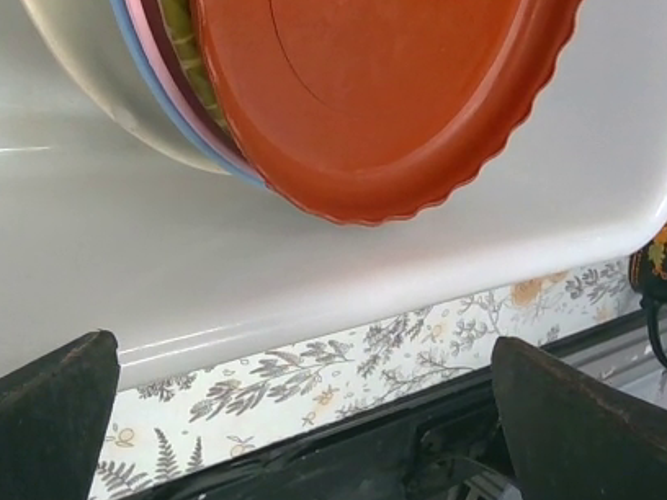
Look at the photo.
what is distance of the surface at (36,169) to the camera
244 millimeters
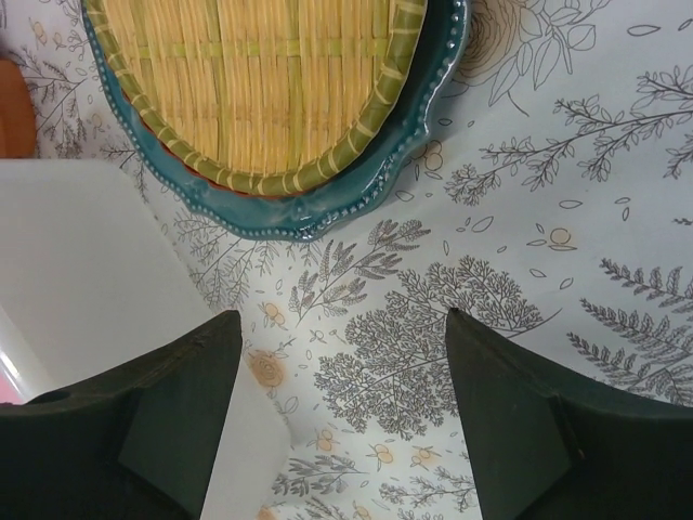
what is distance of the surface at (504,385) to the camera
94 millimeters
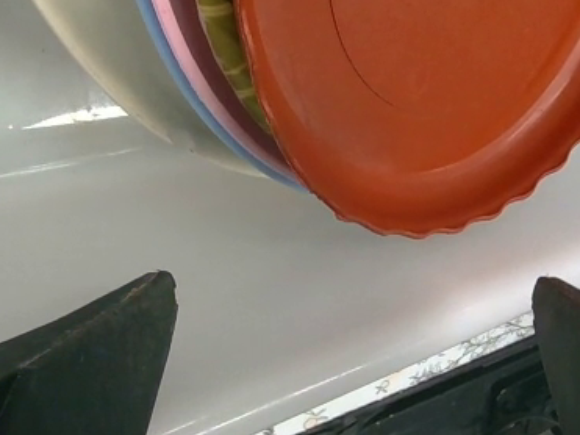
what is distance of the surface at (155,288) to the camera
141 millimeters
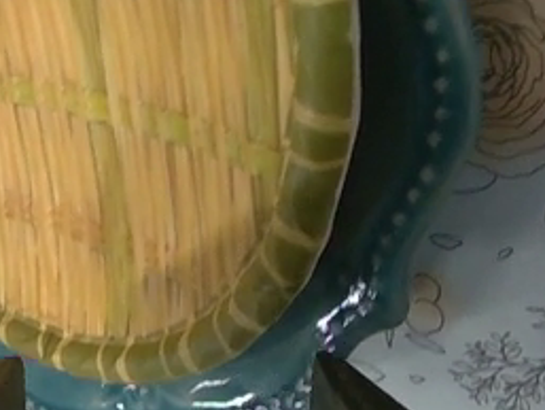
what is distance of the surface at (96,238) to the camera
168 millimeters
